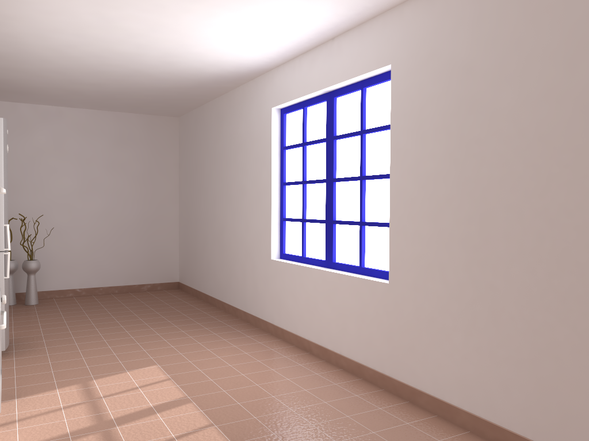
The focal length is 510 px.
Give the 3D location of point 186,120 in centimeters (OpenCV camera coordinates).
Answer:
(-151, -139, 711)

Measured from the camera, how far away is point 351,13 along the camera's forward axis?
339cm

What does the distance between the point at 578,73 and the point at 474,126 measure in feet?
1.92

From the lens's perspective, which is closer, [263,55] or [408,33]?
[408,33]

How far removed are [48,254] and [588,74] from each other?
6.37 meters

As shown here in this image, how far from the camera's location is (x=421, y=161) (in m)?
3.08

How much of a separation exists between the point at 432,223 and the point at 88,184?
207 inches

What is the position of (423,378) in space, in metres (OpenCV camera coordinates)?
(0.78, 0.96, 3.08)

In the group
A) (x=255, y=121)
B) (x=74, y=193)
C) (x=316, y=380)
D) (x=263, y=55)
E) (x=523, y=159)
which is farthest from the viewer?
(x=74, y=193)

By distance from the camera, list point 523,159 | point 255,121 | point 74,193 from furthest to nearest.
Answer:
point 74,193
point 255,121
point 523,159

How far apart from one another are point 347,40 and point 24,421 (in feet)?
10.6

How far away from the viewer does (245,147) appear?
5335mm

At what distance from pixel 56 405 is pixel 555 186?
3.02 metres

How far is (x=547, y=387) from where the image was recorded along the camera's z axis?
2.37 m

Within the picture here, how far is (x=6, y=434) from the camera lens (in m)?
2.68

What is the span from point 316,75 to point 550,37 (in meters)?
2.06

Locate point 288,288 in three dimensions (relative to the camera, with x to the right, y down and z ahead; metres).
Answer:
(-0.05, 0.61, 4.55)

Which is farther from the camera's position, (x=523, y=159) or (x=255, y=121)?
(x=255, y=121)

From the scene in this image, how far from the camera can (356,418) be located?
9.58ft

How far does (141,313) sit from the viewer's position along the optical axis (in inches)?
226

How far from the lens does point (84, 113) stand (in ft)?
22.3

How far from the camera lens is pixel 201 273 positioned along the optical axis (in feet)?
21.6

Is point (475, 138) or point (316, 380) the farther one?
point (316, 380)
